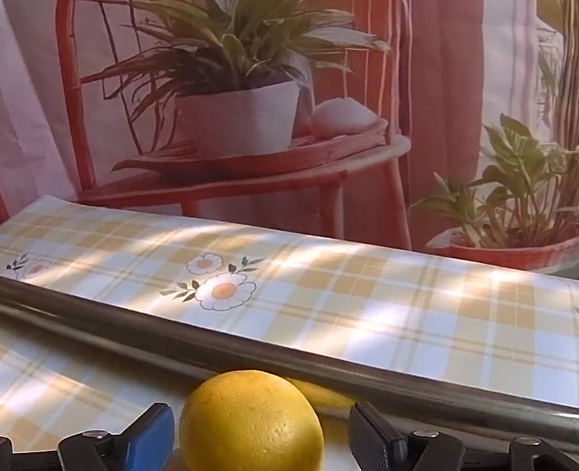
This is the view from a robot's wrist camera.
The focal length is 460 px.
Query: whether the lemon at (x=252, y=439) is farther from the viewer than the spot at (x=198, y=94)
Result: No.
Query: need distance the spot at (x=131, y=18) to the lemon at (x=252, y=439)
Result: Approx. 18.4 in.
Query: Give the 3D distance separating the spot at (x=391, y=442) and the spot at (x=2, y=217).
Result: Approx. 23.2 in.
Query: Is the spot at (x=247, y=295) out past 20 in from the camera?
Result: No.
